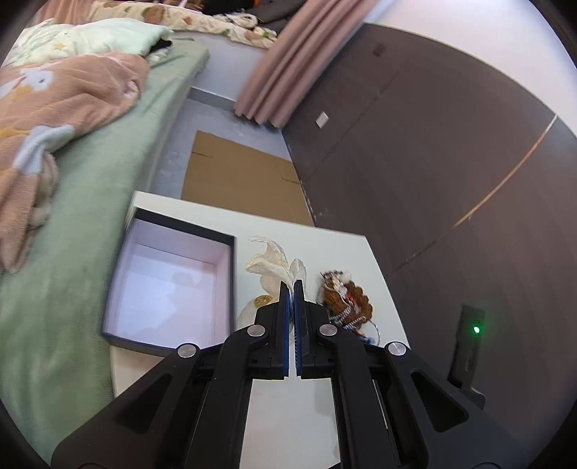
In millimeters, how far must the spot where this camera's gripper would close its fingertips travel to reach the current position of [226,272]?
88

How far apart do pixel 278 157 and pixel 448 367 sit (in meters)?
1.49

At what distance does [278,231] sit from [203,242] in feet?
0.49

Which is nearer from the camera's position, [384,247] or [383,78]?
[384,247]

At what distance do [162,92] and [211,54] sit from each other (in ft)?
3.70

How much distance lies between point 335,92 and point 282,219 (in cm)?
91.6

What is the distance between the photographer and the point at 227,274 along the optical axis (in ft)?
0.64

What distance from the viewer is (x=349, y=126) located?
1.08 m

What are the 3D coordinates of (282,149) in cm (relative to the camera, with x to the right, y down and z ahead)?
(-4.7, -61.0, 157.2)

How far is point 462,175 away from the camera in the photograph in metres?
0.57

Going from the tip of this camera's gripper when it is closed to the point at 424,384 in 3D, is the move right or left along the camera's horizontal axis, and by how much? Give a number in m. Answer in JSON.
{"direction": "right", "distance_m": 0.044}

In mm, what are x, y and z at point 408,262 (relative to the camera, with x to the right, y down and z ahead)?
(436, 114, 719)

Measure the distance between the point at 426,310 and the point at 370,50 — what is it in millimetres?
1455

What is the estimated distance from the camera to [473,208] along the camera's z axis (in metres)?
0.53

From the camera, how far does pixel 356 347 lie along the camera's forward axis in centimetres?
6.7

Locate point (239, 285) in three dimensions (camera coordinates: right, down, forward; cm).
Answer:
(-5.7, 6.3, 25.1)

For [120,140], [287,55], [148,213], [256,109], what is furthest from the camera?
[256,109]

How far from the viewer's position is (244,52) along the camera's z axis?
1.16 meters

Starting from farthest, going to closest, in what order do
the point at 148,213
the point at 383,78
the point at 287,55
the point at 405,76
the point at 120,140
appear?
the point at 287,55 > the point at 383,78 > the point at 405,76 > the point at 120,140 > the point at 148,213

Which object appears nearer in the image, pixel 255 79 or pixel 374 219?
pixel 374 219

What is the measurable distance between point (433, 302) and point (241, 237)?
67.1 centimetres

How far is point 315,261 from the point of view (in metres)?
0.35

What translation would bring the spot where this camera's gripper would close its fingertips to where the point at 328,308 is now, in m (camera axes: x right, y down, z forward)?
(0.053, 0.067, 0.148)

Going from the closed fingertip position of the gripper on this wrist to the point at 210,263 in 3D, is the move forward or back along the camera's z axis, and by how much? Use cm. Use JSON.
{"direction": "forward", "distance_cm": 11.2}

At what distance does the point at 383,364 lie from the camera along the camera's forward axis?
0.206 ft

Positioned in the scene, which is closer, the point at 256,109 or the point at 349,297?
the point at 349,297

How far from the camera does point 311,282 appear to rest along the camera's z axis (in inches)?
12.42
